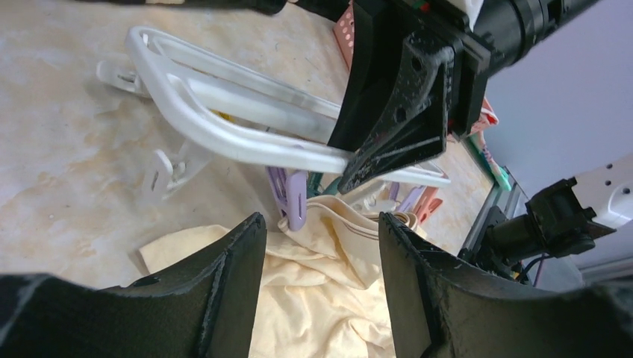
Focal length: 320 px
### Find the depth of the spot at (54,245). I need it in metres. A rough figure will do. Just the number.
0.18

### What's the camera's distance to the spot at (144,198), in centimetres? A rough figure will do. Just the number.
22

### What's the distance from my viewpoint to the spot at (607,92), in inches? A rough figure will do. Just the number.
24

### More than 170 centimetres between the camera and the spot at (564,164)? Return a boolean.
False

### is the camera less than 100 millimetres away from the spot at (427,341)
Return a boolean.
True

